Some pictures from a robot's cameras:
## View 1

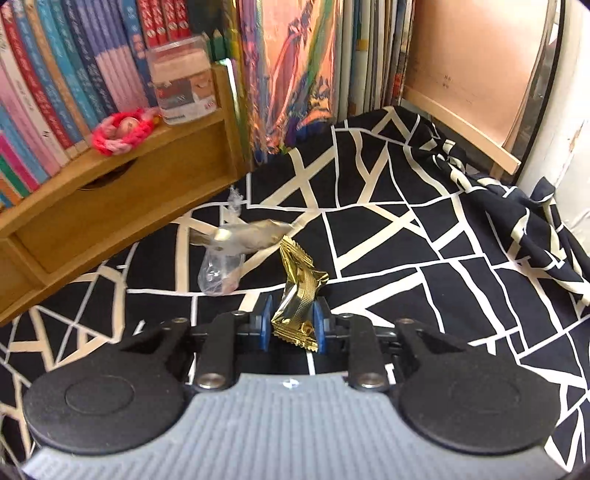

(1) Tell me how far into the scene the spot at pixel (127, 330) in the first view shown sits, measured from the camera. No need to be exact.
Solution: In camera coordinates, the spot at pixel (127, 330) in the first view shown has a depth of 17 cm.
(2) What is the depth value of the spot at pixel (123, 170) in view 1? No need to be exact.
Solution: The spot at pixel (123, 170) in view 1 lies at roughly 20 cm from the camera.
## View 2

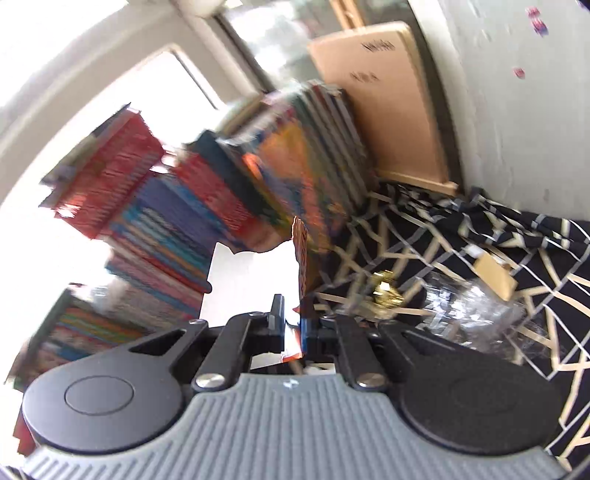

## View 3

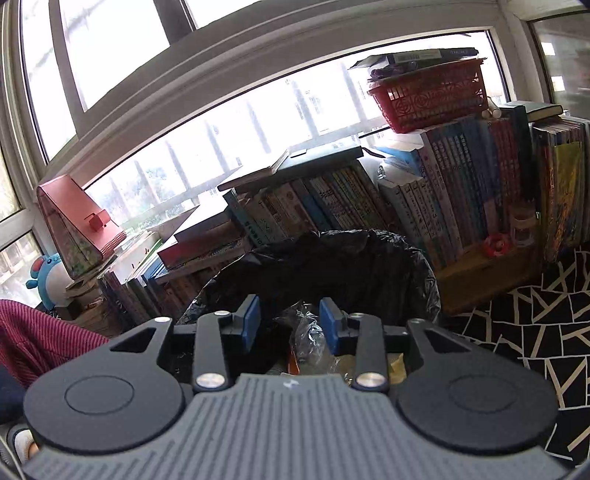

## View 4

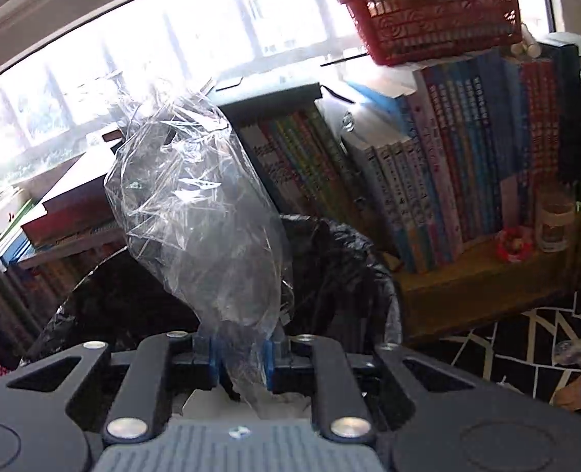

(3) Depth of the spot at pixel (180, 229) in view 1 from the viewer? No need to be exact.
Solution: The camera's distance to the spot at pixel (180, 229) in view 1 comes out to 22 cm.
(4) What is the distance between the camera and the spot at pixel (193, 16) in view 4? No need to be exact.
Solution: The camera is separated from the spot at pixel (193, 16) in view 4 by 52 cm.
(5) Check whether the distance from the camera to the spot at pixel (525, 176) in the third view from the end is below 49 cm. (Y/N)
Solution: Y
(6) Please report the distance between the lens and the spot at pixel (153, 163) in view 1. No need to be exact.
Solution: The camera sees the spot at pixel (153, 163) in view 1 at a depth of 21 cm.
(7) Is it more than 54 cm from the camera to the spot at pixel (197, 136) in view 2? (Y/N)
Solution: N
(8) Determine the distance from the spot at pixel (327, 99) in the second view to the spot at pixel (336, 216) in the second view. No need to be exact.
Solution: Going straight from the spot at pixel (327, 99) in the second view to the spot at pixel (336, 216) in the second view covers 20 cm.
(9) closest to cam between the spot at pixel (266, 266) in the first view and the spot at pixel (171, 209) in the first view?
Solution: Of the spot at pixel (266, 266) in the first view and the spot at pixel (171, 209) in the first view, the camera is closer to the spot at pixel (266, 266) in the first view.
